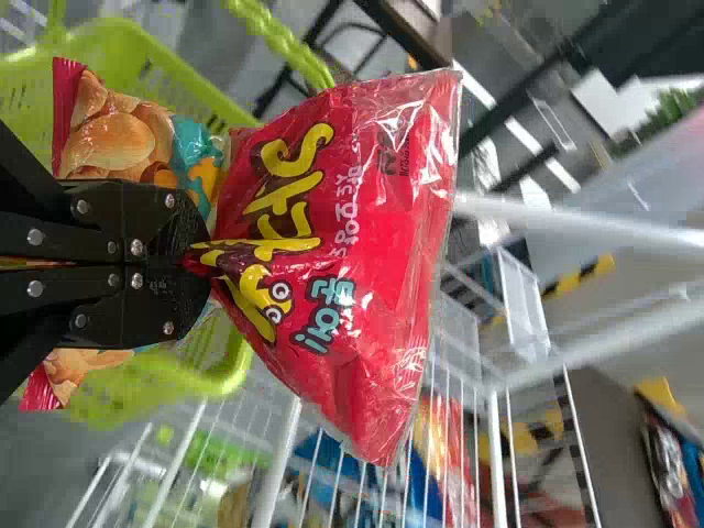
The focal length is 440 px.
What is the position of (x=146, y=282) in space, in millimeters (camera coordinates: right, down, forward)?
(-66, 7, 136)

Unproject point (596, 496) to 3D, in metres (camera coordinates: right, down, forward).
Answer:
(0.501, 0.493, 0.896)

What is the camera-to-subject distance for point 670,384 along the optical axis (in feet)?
4.564

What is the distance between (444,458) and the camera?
1.403 ft

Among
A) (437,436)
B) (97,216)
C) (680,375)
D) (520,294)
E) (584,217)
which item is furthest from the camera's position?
(520,294)

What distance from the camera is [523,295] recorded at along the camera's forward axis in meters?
1.819

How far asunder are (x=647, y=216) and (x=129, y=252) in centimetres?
202.2

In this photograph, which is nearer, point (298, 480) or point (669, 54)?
point (298, 480)

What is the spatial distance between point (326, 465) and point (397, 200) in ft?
1.275

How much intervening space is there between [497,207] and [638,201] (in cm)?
177.2

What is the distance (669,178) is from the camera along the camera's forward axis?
1692 millimetres

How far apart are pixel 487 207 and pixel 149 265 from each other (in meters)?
0.266

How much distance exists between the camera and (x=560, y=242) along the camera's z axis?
1.995 metres

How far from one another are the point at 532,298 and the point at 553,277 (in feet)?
0.737

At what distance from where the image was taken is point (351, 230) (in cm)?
13.4

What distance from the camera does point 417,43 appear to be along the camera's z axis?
1.067m

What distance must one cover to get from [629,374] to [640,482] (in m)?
0.523

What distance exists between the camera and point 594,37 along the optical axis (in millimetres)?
1491

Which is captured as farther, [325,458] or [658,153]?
[658,153]

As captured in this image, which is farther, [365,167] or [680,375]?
[680,375]

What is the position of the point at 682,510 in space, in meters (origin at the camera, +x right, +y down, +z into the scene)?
(0.775, 0.596, 1.026)

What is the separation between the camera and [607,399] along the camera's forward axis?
1163mm

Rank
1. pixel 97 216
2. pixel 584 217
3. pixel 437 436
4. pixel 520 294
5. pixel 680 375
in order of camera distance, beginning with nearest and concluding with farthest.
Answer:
pixel 97 216 < pixel 584 217 < pixel 437 436 < pixel 680 375 < pixel 520 294
